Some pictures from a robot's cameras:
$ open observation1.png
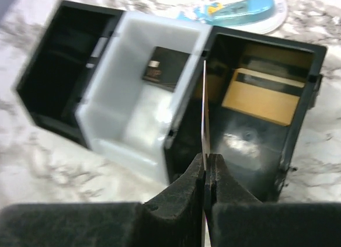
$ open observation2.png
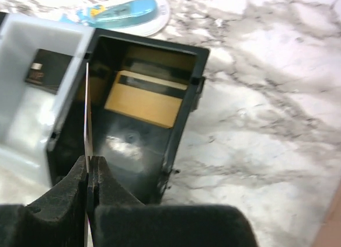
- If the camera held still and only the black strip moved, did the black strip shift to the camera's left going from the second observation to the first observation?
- no
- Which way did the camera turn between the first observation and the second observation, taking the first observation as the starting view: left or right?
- right
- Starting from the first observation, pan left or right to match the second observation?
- right
